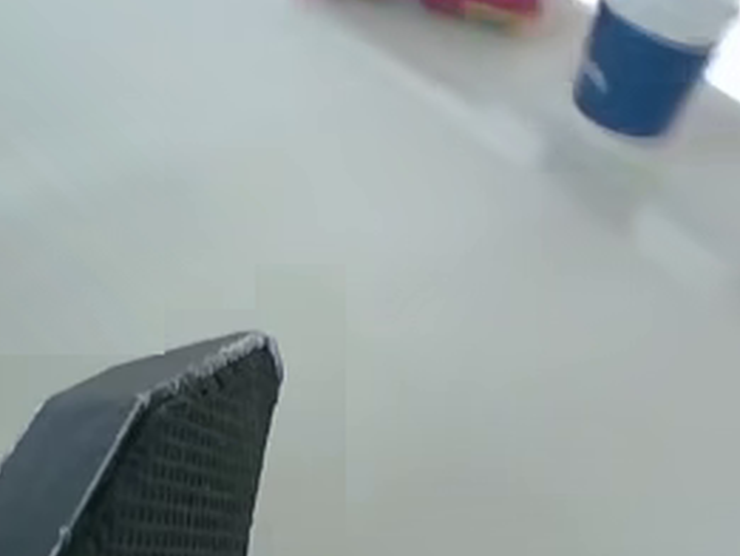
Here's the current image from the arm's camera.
(1) If I'm looking through this camera, how far away is the spot at (x=146, y=390), in inches? Roughly is fine. Reply in plain English.
Solution: I'd say 3 inches.
(2) If I'm looking through this camera, how far away is the spot at (x=486, y=29), in inches? Roughly is fine. Reply in plain English.
Solution: Close to 26 inches.
(3) Depth of the spot at (x=284, y=12) from the viewer, in inches? Roughly is fine. Reply in plain English.
Solution: 24 inches from the camera.
(4) Which one's nearer, the spot at (x=165, y=458) or the spot at (x=639, y=66)? Reply in plain English.
Solution: The spot at (x=165, y=458) is nearer the lens.
(5) Is the spot at (x=199, y=477) less than 2 inches from the camera? Write 1 for yes and 0 for no.
Solution: 0
(6) need distance the spot at (x=284, y=12) to the spot at (x=199, y=477)
Answer in inches. Roughly is fine. Reply in plain English.
Solution: It comes to 21 inches.
